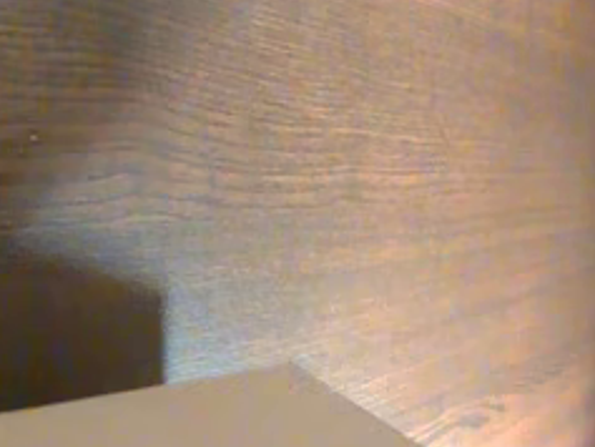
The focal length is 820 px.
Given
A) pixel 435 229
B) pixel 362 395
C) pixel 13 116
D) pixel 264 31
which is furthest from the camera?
pixel 435 229

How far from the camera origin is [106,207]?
10.46 inches

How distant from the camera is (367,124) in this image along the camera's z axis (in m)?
0.409

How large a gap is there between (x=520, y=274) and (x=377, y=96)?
0.887 feet

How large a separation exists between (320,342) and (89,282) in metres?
0.160

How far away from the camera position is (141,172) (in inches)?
10.94

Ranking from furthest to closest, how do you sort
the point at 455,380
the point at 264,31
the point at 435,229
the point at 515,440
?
the point at 515,440
the point at 455,380
the point at 435,229
the point at 264,31

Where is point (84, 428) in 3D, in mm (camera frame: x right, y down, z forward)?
(-56, 54, 209)

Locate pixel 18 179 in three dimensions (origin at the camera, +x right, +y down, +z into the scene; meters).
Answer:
(-0.083, -0.013, 0.234)

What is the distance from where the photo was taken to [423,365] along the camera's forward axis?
0.501 m

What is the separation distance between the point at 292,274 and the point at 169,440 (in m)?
0.157

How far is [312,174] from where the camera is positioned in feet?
1.222

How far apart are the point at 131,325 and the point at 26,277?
53mm

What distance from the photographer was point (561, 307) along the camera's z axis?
73.1 centimetres

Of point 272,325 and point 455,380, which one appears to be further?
point 455,380

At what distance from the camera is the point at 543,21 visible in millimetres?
602

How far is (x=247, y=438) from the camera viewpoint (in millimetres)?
234

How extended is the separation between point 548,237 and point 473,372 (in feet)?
0.523

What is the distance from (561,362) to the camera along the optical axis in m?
0.754

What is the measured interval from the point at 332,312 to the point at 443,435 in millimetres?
185

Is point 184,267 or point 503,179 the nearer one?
point 184,267

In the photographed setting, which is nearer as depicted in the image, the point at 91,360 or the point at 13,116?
the point at 13,116

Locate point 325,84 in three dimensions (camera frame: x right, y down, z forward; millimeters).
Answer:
(11, -62, 371)
